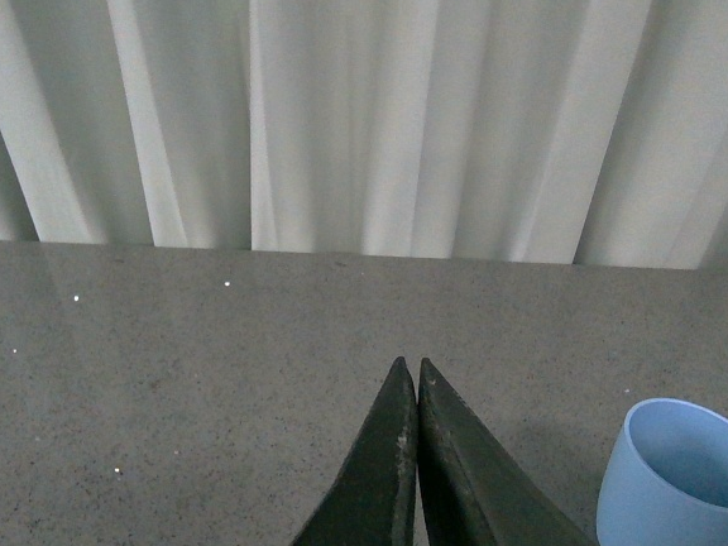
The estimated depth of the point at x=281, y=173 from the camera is 24in.
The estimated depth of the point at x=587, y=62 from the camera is 21in.
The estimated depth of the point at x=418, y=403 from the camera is 3in.
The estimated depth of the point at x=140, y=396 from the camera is 18in.
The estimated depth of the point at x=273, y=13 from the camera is 20in.
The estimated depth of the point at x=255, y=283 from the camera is 24in.
